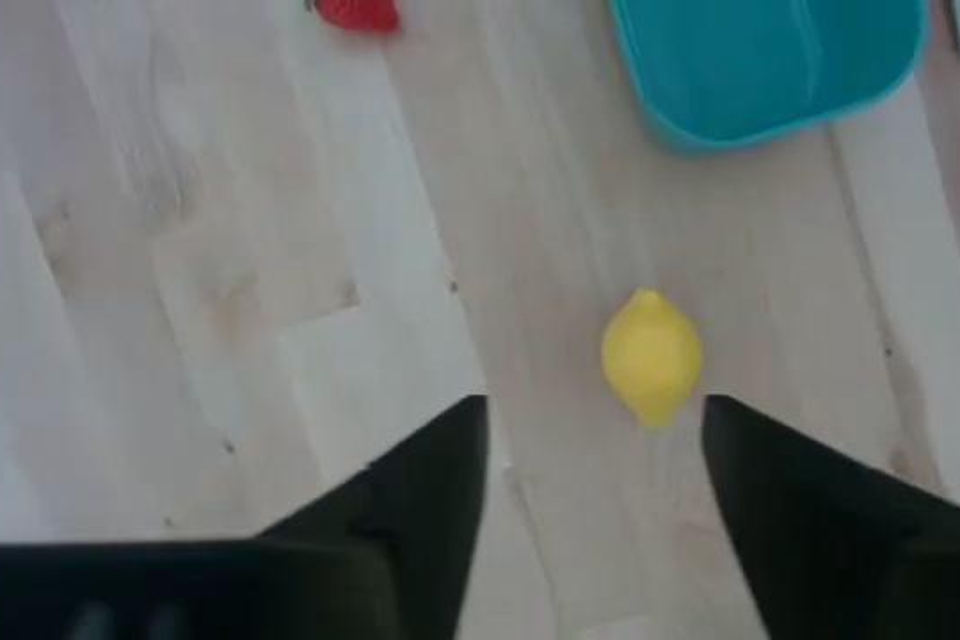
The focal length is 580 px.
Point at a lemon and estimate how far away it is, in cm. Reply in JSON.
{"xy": [651, 356], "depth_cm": 23.6}
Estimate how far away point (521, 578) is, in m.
0.28
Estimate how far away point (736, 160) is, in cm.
26.8
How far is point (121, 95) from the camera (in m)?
0.27
